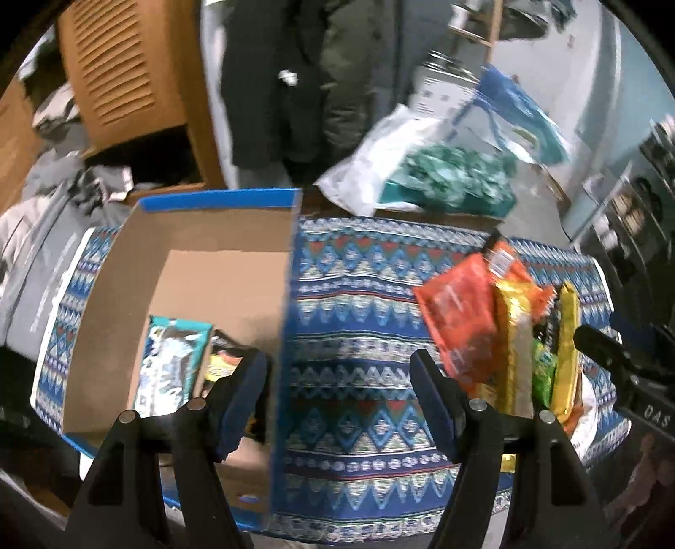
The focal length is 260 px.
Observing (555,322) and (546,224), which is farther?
(546,224)

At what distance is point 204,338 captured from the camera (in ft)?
0.88

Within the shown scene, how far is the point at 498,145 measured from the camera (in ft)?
1.19

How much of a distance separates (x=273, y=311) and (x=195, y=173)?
65.7 centimetres

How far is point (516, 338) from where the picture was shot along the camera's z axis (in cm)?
22.0

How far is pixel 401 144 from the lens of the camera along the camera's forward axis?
441 mm

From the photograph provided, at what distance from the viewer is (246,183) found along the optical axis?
63.5cm

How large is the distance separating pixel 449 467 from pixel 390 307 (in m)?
0.20

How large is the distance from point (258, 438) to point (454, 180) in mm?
472

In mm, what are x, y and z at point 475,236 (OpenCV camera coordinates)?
(219, -75, 362)

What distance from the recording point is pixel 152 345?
0.829 feet

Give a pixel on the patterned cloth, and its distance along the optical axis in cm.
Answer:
[359, 295], 30.1 cm

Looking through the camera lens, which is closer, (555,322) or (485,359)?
(485,359)

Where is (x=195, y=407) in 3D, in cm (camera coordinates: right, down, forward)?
(-4.5, 3.9, 6.8)

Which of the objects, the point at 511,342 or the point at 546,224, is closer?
the point at 511,342

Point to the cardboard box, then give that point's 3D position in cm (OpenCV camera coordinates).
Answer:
(220, 262), at (-16.4, -3.1, 33.9)

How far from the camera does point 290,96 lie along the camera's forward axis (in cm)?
41.3

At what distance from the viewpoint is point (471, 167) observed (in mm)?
424

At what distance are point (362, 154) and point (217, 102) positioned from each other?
353 millimetres
